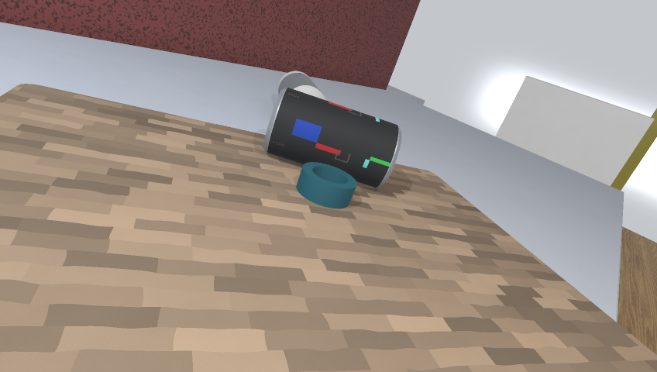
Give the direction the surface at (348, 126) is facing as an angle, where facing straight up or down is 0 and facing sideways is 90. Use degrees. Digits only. 48
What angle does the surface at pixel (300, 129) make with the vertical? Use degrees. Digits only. 12
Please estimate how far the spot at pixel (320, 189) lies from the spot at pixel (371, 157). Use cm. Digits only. 7.1
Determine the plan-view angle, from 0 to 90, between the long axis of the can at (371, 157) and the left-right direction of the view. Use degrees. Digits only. 1
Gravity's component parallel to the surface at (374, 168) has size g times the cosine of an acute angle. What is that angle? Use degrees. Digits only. 11
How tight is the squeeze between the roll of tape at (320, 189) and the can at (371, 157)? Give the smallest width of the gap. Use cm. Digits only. 0.8
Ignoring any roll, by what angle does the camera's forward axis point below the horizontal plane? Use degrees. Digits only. 21
